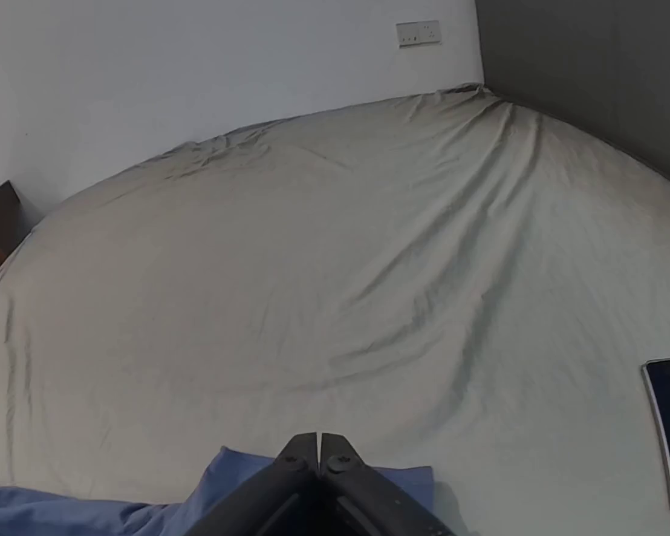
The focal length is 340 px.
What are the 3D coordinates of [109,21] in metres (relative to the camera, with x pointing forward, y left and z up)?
(0.915, 0.855, 0.972)

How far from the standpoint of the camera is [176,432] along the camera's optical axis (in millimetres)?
298

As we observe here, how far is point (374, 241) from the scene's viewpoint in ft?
1.61

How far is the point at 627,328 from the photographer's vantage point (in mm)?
286

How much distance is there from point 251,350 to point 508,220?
403 millimetres

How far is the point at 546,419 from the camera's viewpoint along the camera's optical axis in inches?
9.58

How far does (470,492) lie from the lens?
0.21m

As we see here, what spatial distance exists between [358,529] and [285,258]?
1.486 feet

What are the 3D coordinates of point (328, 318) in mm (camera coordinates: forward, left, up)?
(390, 7, -58)

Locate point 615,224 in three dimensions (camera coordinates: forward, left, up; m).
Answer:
(0.419, -0.437, 0.074)

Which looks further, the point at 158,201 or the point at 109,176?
the point at 109,176

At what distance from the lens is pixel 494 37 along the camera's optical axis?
0.99 metres

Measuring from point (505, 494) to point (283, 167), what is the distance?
2.581 feet

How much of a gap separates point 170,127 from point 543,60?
53.46 inches

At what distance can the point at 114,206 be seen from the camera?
92.8cm

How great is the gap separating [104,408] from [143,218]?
57.3 centimetres

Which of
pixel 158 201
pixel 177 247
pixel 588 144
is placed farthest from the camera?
pixel 158 201

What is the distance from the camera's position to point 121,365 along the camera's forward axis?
38.5 centimetres

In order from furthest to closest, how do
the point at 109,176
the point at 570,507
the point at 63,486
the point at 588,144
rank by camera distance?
the point at 109,176, the point at 588,144, the point at 63,486, the point at 570,507

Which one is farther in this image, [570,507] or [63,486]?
[63,486]

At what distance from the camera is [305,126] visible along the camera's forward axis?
111.4 cm

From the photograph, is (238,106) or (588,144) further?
(238,106)

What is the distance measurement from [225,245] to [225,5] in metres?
1.04
